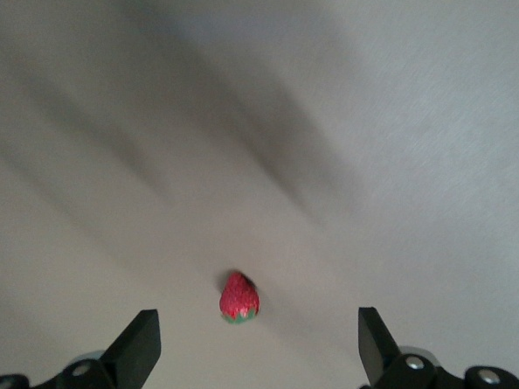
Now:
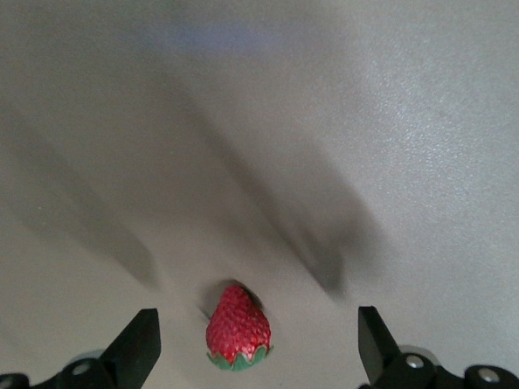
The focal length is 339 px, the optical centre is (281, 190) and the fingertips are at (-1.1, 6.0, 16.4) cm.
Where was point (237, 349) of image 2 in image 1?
[237, 310]
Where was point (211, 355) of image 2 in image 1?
[222, 315]
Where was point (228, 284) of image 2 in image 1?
[231, 272]
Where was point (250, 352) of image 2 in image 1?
[245, 312]
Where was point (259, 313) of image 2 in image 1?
[251, 288]
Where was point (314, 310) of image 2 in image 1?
[300, 286]
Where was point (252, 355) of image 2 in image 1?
[246, 313]
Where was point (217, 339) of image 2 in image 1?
[225, 306]
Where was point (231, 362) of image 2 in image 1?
[234, 318]
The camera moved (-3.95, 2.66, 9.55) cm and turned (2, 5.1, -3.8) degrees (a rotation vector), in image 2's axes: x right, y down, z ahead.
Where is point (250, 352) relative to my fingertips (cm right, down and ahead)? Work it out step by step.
Same point in image 1: (245, 312)
Lens distortion: small
Corrected for the turn = (245, 312) rotated by (-2, -5.1, 3.8) degrees = (205, 324)
Disparity in x = 205 - 250 = -45 px
Pixels from centre = 205 - 281 = -76 px
Depth = (focal length * move right - pixels from centre * move ahead) / disparity = (339 * (-3.95) - (-76) * 9.55) / (-45) = (-1339.05 - (-725.8)) / (-45) = -613.25 / (-45) = 13.6 cm
Right of the camera = (x - centre x) * depth / focal length = (250 - 281) * 13.6 / 339 = -1.2 cm
Down from the camera = (y - centre y) * depth / focal length = (352 - 190) * 13.6 / 339 = 6.5 cm
Offset = (right, down, depth) - fingertips = (-1.2, 6.5, 13.6) - (-1.1, 6.0, 16.4) = (-0.1, 0.5, -2.8) cm
If I closed now, would that point be between the fingertips? maybe
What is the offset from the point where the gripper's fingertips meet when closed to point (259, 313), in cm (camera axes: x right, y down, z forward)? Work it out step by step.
Same point in image 1: (251, 288)
Lens distortion: small
Corrected for the turn = (251, 288) rotated by (-2, -5.1, 3.8) degrees = (213, 299)
Disparity in x = 213 - 259 = -46 px
Pixels from centre = 213 - 281 = -68 px
Depth = (focal length * move right - pixels from centre * move ahead) / disparity = (339 * (-3.95) - (-68) * 9.55) / (-46) = (-1339.05 - (-649.4)) / (-46) = -689.65 / (-46) = 15.0 cm
Right of the camera = (x - centre x) * depth / focal length = (259 - 281) * 15.0 / 339 = -1.0 cm
Down from the camera = (y - centre y) * depth / focal length = (313 - 190) * 15.0 / 339 = 5.4 cm
Offset = (right, down, depth) - fingertips = (-1.0, 5.4, 15.0) - (-1.1, 6.0, 16.4) = (0.1, -0.6, -1.4) cm
If I closed now, would that point be between the fingertips? yes
